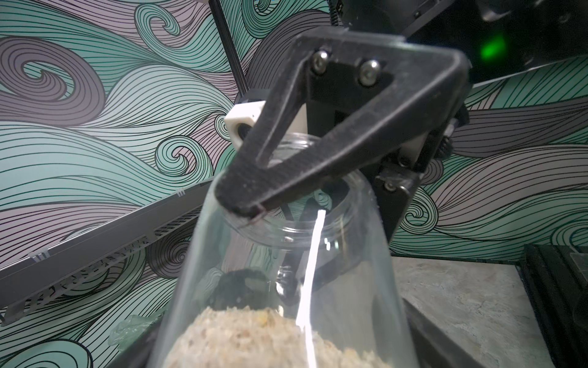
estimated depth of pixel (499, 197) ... 0.513 meters
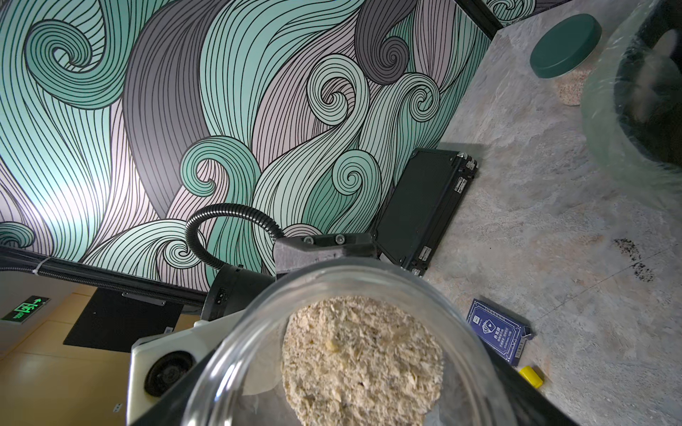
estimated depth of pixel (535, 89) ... 0.501 meters
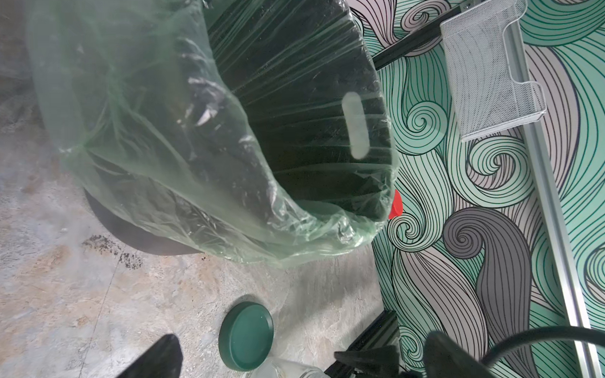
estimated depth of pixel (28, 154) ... 0.226 meters
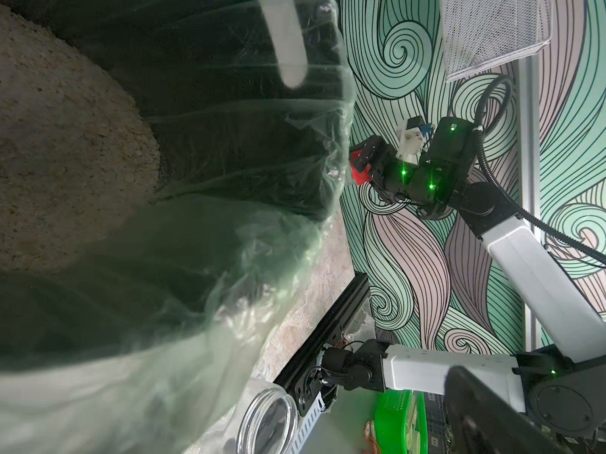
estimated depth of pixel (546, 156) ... 0.477 meters
